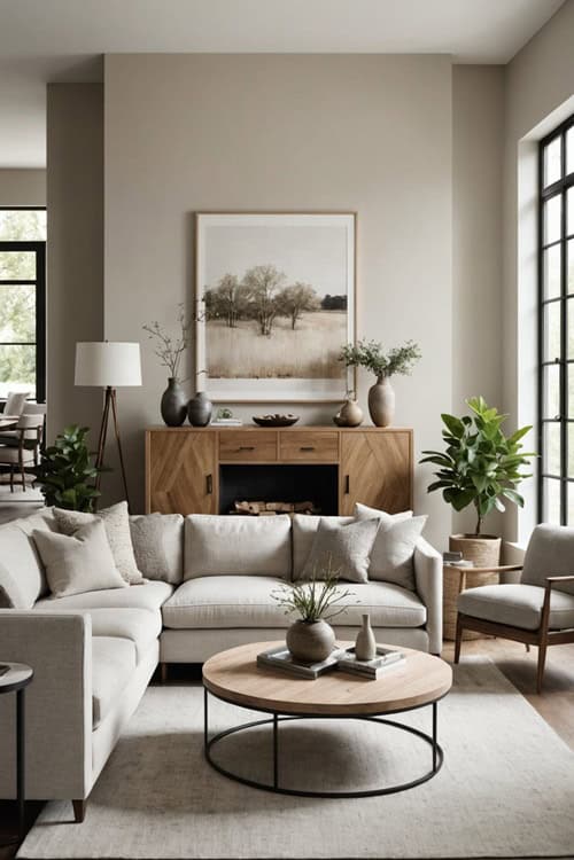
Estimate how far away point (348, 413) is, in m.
6.41
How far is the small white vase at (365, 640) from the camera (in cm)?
386.1
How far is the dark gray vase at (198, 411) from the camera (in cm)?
637.5
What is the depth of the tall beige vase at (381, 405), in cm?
641.0
